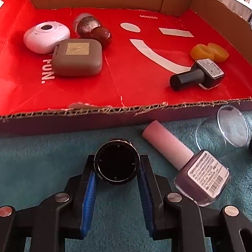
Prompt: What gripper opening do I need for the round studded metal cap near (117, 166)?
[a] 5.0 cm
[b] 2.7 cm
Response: b

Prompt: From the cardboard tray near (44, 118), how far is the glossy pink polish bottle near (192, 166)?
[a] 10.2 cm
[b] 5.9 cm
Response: a

